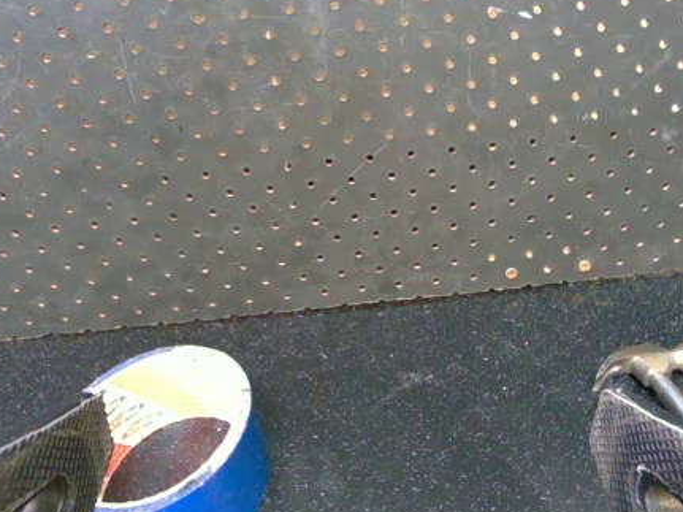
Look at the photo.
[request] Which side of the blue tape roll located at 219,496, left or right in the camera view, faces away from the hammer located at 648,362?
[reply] Left
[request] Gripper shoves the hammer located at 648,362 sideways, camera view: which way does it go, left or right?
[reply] Right
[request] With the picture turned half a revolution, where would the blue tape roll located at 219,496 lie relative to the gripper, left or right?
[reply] Right
